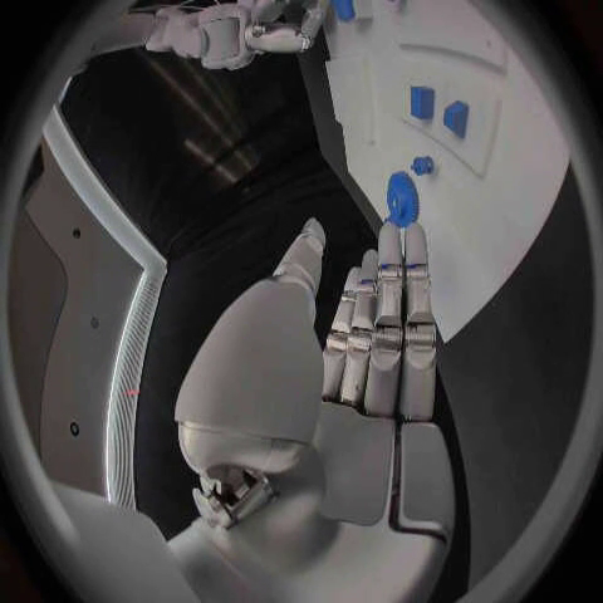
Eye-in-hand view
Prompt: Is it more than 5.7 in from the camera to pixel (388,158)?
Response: Yep

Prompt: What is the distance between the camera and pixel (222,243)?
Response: Approximately 39.9 in

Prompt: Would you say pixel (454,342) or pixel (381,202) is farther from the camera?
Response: Pixel (381,202)

